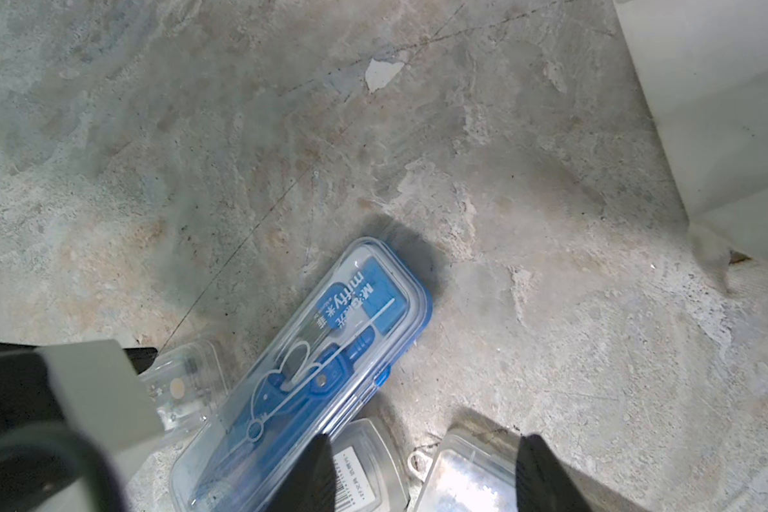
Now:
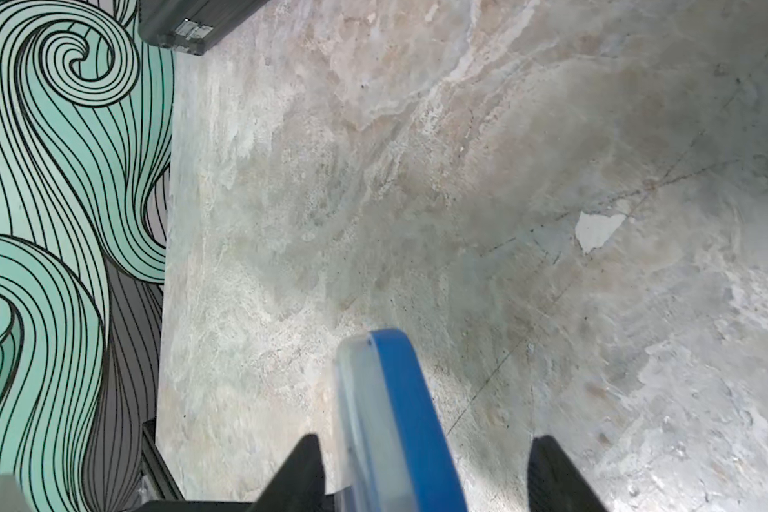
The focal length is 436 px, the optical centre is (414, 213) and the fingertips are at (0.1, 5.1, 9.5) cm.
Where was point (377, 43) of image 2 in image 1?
out of view
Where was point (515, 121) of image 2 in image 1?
out of view
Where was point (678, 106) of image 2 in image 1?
out of view
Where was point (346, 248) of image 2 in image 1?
[124, 87]
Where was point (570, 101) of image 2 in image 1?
out of view
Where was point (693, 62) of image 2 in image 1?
out of view
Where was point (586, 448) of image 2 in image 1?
[351, 251]
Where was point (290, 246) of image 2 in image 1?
[38, 85]
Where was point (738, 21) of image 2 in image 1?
out of view
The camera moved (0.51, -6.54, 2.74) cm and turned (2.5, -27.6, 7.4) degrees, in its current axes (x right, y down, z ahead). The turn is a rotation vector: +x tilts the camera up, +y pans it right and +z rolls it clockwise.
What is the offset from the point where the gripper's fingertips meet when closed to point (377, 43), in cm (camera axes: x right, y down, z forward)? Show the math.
In image 1: out of view, so can't triangulate
Depth by eye ≈ 27.2 cm
Right of the camera ≈ -2.3 cm
Down from the camera ≈ -9.9 cm
Offset = (right, down, depth) - fingertips = (-2.3, -9.9, 27.2) - (0.1, 5.1, 9.5) = (-2.4, -15.0, 17.7) cm
If I closed now, would that point be between the fingertips? no
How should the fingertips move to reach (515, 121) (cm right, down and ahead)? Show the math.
In image 1: out of view, so can't triangulate
Depth by eye ≈ 20.2 cm
Right of the camera ≈ 4.7 cm
Down from the camera ≈ -3.9 cm
Offset = (right, down, depth) - fingertips = (4.7, -3.9, 20.2) - (0.1, 5.1, 9.5) = (4.6, -9.0, 10.7) cm
If I closed now, would that point be between the fingertips? no
